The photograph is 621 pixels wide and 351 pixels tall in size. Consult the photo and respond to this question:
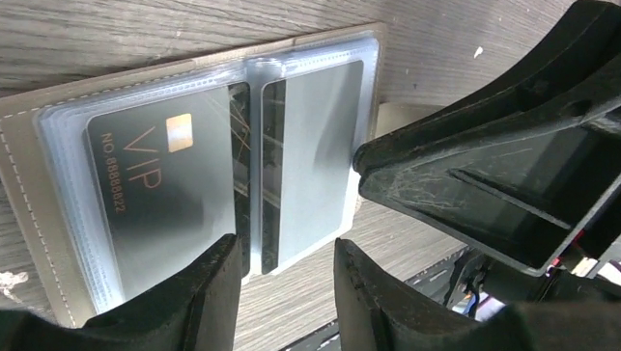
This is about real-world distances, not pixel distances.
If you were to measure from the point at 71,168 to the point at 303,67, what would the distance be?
85 millimetres

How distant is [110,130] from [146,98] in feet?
0.044

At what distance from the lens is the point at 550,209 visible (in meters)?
0.164

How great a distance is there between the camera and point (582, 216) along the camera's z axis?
0.155 m

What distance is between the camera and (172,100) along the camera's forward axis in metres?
0.124

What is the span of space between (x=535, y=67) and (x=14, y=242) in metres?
0.200

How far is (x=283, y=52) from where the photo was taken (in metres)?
0.150

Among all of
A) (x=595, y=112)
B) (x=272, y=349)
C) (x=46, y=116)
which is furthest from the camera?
(x=272, y=349)

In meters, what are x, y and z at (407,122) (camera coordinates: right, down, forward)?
(0.055, -0.030, 0.246)

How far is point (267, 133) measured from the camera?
5.96 inches

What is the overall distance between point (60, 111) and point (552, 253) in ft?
0.569

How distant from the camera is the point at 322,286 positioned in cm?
25.8

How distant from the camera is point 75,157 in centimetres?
10.7

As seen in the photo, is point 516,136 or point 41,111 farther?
point 516,136

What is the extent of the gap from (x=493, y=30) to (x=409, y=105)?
0.093 meters

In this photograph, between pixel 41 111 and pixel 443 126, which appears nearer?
pixel 41 111

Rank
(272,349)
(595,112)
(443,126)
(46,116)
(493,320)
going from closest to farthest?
(493,320), (46,116), (595,112), (443,126), (272,349)

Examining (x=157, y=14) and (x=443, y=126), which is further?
(x=443, y=126)

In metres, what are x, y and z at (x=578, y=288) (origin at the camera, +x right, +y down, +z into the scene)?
(0.281, 0.120, 0.443)

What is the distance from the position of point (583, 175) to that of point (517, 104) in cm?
4.0

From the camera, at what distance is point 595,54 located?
177mm

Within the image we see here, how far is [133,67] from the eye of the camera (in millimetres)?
118

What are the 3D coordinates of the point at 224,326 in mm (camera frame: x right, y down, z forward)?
(-23, 40, 109)
